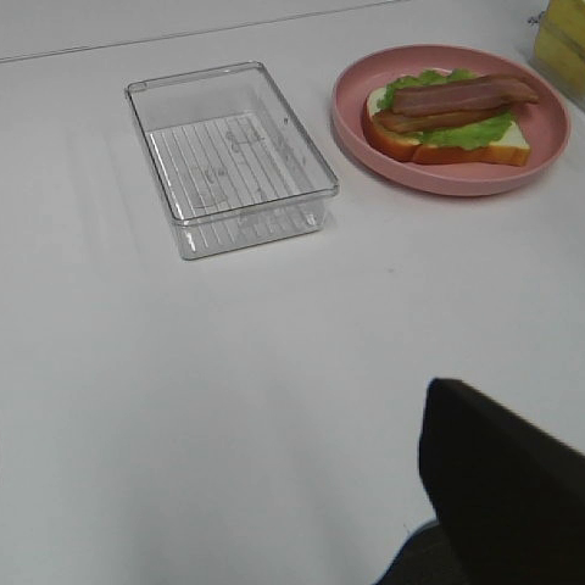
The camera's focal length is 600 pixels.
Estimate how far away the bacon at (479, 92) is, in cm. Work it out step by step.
Actual size ~ 13.1 cm
Edge pixels: (392, 104), (529, 86)
Size in the image = sqrt((529 - 392)**2 + (104 - 86)**2) = 138 px
Depth = focal length * actual size / size in the image = 600 * 13.1 / 138 = 57.0 cm
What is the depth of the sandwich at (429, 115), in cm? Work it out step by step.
Actual size ~ 13.3 cm
Edge pixels: (362, 115), (514, 117)
Size in the image = sqrt((514 - 362)**2 + (117 - 115)**2) = 152 px
Depth = focal length * actual size / size in the image = 600 * 13.3 / 152 = 52.5 cm
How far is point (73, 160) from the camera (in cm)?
55.8
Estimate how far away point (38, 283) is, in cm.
46.2
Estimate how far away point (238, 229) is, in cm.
46.4
